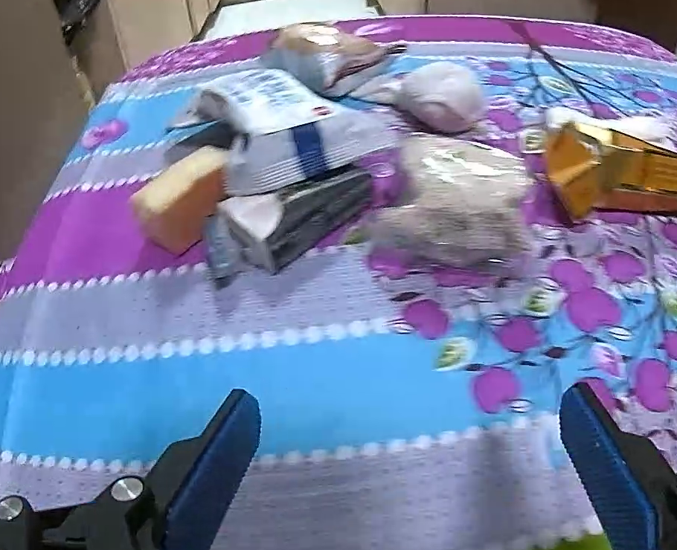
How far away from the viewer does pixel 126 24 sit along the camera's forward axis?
1033mm

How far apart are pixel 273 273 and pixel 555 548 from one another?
15.4 centimetres

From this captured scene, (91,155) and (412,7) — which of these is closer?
(91,155)

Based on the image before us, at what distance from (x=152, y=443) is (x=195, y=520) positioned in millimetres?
86

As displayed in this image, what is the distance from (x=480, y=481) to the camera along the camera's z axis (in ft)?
0.44

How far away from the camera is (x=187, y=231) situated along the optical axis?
0.21 meters

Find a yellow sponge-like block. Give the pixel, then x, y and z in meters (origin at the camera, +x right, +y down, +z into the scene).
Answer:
(181, 201), at (-0.073, -0.033, 0.199)

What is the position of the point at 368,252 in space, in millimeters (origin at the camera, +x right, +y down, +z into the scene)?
(13, -10, 202)

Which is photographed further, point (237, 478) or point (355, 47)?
point (355, 47)

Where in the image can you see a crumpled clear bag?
(456,212)

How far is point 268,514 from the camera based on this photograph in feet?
0.44

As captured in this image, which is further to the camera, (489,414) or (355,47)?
(355,47)

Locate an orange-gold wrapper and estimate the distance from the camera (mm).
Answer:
(627, 168), 184 mm

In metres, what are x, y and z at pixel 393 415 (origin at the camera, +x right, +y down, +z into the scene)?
(0.018, 0.049, 0.153)

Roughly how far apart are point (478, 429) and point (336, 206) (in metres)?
0.11

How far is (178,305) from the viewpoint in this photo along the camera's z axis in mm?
193

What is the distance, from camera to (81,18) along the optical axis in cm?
84.7

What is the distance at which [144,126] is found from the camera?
30.0 cm

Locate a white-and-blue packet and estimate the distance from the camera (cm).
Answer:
[289,123], 19.9 cm

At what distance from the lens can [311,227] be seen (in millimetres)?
197

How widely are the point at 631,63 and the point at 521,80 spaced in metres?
0.15
